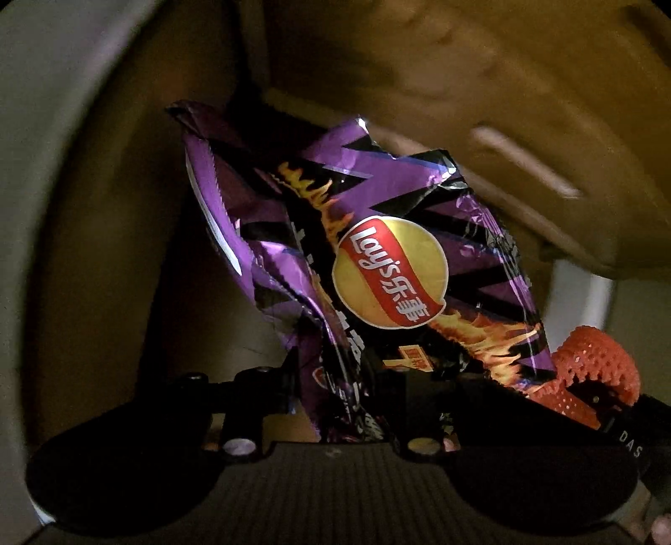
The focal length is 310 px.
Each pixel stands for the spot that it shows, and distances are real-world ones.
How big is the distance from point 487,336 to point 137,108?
25.4cm

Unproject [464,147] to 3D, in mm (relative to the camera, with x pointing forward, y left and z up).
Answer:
(280, -131, 137)

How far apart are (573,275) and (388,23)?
16.76 inches

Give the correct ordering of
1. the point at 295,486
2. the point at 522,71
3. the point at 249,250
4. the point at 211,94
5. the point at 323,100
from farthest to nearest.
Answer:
the point at 323,100 → the point at 211,94 → the point at 522,71 → the point at 249,250 → the point at 295,486

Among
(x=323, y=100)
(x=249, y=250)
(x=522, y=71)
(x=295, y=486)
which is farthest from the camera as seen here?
(x=323, y=100)

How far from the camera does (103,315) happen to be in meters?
0.182

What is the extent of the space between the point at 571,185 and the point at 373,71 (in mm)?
223

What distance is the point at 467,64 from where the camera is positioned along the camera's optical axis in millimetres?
166

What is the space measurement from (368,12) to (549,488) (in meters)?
0.245

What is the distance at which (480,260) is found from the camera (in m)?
0.169

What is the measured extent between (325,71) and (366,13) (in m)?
0.092

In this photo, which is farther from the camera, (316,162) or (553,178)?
(553,178)

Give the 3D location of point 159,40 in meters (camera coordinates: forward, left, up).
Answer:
(0.119, 0.102, 0.140)

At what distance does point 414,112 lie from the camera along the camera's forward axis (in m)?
0.257

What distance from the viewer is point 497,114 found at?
206mm

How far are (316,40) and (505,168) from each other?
224 mm

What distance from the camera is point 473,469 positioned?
50 millimetres

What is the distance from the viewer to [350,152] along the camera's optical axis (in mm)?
171

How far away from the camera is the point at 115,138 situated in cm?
13.3

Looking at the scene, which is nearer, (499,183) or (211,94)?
(211,94)

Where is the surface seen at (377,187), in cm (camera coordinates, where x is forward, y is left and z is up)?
(17.0, -2.3, 5.3)

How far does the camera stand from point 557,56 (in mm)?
115

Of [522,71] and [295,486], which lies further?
[522,71]
